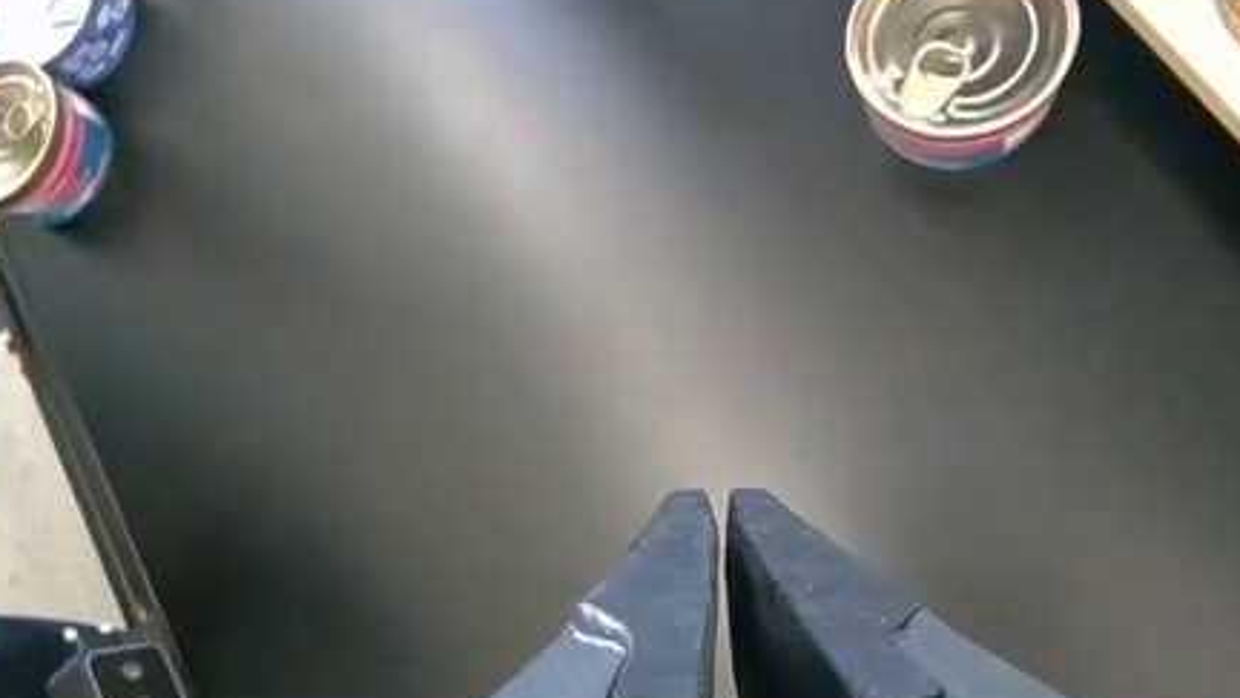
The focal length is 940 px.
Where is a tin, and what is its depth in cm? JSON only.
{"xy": [960, 38], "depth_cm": 36.1}
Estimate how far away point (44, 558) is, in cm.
147.4
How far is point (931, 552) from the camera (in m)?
0.368
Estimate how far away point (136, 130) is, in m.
0.545
